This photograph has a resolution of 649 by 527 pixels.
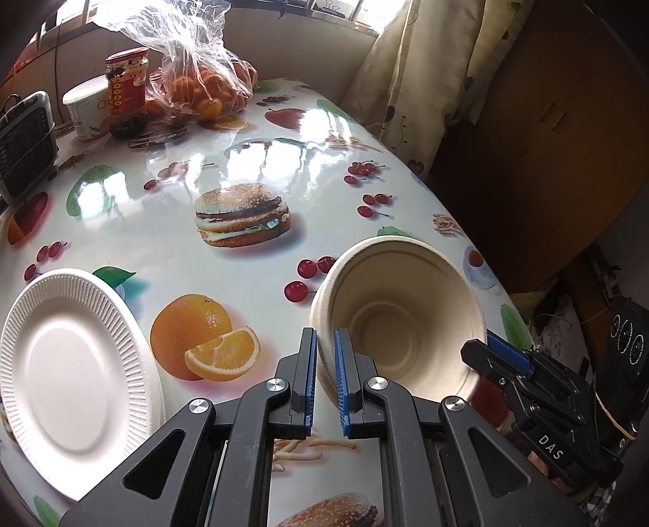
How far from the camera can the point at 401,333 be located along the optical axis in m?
0.19

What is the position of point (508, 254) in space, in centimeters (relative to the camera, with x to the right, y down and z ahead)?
(70.4, -6.9, 75.6)

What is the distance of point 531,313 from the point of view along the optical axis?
746mm

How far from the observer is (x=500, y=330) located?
0.829 feet

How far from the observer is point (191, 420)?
58mm

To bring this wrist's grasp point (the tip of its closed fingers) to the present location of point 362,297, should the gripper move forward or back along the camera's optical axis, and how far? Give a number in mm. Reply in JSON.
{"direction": "forward", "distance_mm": 46}

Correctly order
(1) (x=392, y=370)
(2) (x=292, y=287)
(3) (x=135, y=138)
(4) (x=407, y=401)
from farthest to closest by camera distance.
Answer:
(3) (x=135, y=138), (2) (x=292, y=287), (1) (x=392, y=370), (4) (x=407, y=401)

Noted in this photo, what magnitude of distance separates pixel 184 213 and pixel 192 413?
20.0cm

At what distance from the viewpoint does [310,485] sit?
4.98 inches

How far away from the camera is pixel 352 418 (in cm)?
6.9

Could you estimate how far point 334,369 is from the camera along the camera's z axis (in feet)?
0.39

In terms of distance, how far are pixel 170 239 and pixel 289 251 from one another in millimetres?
110

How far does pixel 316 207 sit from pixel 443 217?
0.19 meters

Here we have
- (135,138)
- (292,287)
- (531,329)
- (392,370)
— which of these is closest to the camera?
(392,370)

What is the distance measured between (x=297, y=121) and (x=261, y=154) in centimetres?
13.4

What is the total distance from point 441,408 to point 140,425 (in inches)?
6.01

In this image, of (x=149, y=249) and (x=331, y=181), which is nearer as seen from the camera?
(x=149, y=249)

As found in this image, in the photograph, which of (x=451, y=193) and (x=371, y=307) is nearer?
(x=371, y=307)

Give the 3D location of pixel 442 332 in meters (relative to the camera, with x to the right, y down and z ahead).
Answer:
(0.094, 0.047, 0.177)

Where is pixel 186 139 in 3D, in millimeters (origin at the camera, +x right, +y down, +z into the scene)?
(-186, -182, 268)

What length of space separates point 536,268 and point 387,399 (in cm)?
98.0

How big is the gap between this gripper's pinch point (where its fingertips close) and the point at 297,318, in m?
0.07

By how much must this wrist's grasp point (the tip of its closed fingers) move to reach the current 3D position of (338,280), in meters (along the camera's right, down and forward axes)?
(0.009, -0.030, 0.014)

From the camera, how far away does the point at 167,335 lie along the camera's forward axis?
0.15 meters

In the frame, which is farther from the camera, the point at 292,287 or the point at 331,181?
the point at 331,181

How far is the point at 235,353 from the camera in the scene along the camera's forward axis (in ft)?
0.53

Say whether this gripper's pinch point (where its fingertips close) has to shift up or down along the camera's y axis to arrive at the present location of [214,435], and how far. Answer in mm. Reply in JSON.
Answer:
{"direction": "down", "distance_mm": 18}
